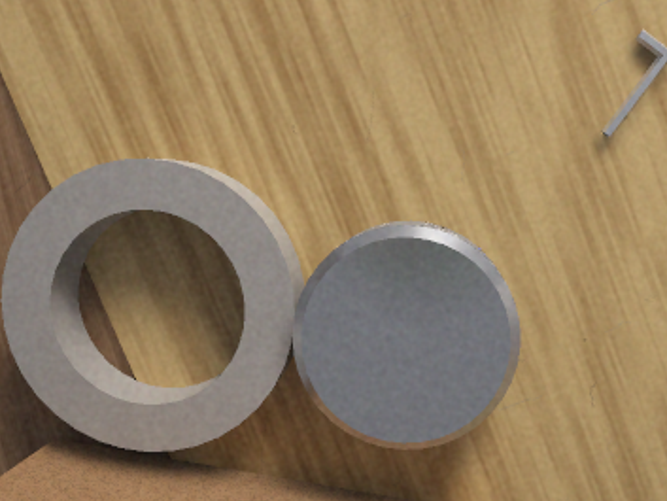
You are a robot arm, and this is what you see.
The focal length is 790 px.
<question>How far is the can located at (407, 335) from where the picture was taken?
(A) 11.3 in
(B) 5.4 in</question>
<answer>(A) 11.3 in</answer>
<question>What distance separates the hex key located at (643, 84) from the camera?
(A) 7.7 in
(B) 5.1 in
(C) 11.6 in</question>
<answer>(C) 11.6 in</answer>
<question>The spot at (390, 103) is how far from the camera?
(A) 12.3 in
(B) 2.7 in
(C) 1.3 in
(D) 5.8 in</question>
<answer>(A) 12.3 in</answer>
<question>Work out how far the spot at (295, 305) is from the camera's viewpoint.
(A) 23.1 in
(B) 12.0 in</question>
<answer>(B) 12.0 in</answer>
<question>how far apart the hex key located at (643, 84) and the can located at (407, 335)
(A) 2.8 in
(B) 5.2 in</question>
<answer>(B) 5.2 in</answer>
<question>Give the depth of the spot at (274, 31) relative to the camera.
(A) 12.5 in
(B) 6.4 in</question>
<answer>(A) 12.5 in</answer>
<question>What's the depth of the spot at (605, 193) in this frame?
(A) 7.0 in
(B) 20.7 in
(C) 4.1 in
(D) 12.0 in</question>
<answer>(D) 12.0 in</answer>
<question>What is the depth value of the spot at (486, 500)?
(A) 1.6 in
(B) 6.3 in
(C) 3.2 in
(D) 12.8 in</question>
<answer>(D) 12.8 in</answer>
